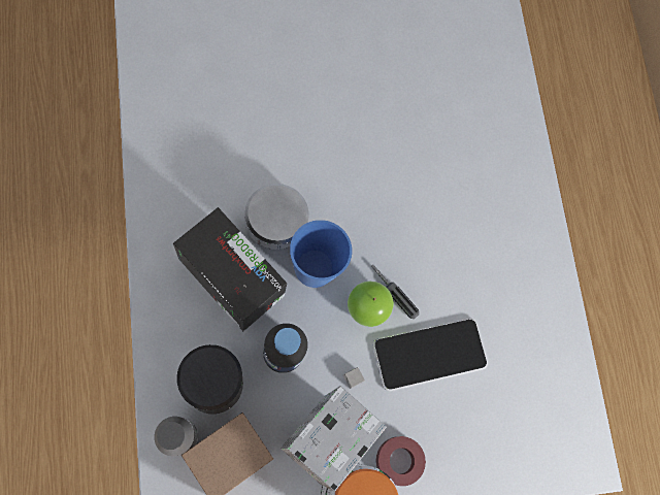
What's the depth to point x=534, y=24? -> 210.9 centimetres
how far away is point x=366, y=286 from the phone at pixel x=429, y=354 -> 12.7 centimetres
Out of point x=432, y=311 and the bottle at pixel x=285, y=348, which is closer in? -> the bottle at pixel x=285, y=348
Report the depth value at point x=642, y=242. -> 196.3 centimetres
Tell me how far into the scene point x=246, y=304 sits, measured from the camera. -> 87.9 centimetres
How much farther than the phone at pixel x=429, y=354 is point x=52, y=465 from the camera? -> 69.7 centimetres
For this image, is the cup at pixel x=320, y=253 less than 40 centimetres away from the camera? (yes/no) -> no
